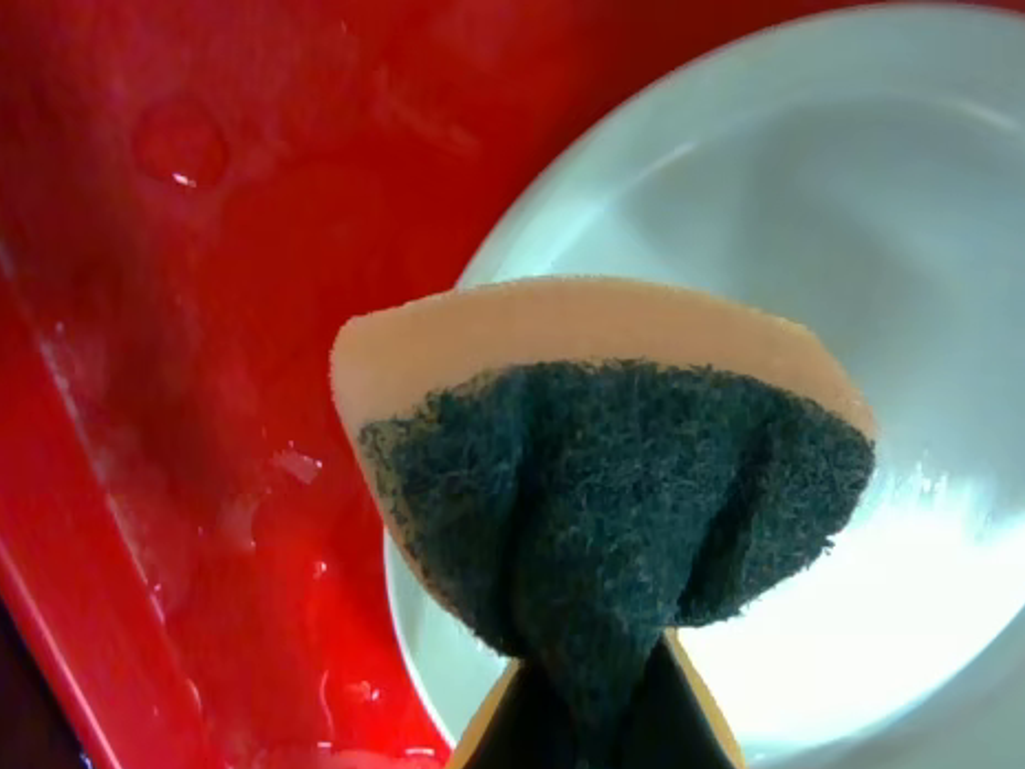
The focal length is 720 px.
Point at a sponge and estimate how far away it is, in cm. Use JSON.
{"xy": [611, 428], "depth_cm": 7.4}
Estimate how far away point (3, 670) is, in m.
0.116
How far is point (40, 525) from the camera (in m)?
0.123
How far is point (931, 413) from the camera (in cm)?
16.1
